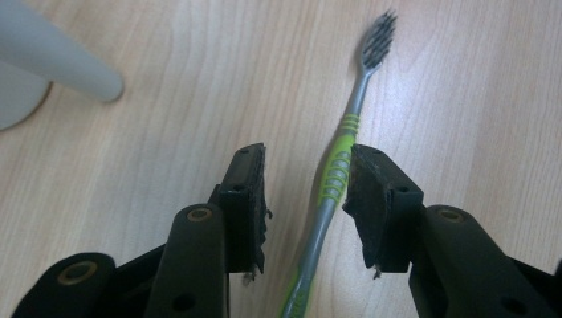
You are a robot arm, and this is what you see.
please estimate depth for the toothbrush at pixel [336, 175]
(Unit: inches) A rough figure will do. Say it as you would aloud.
five inches

What's the z-distance of pixel [134, 236] from the camera in inches? A rough figure will do. Say it as you would aloud.
six inches

I need to know: is the desk at pixel [165, 100] over 14 inches from the camera? Yes or no?
no

Based on this photo, what's the distance between the toothbrush at pixel [336, 175] and the desk at pixel [165, 100] in inches? A rough figure will do. Say it as you would aloud.
four inches

Distance between pixel [55, 162] and pixel [243, 146] please
(Unit: inches) A rough figure will do. Say it as you would aloud.
four inches

depth of pixel [239, 281]
(Unit: inches) A rough figure will do. Say it as you would aloud.
six inches

depth from camera for pixel [93, 80]
(Unit: inches) A rough figure will do. Say it as you would aloud.
five inches

Estimate depth: pixel [249, 61]. (Unit: inches) A rough figure will do. Say it as you would aloud.
six inches

